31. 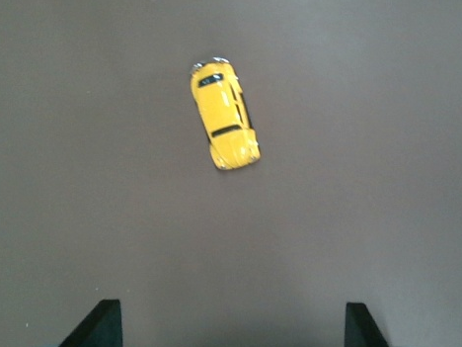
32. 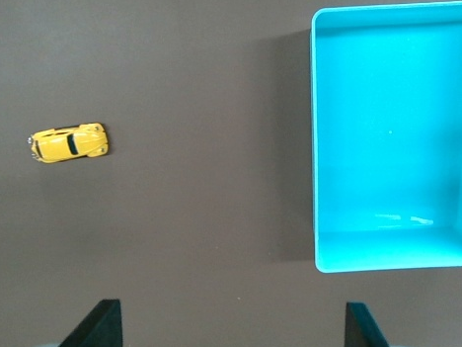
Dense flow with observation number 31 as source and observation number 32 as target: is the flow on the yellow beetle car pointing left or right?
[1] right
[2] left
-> [2] left
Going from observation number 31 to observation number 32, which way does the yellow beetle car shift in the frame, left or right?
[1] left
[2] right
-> [1] left
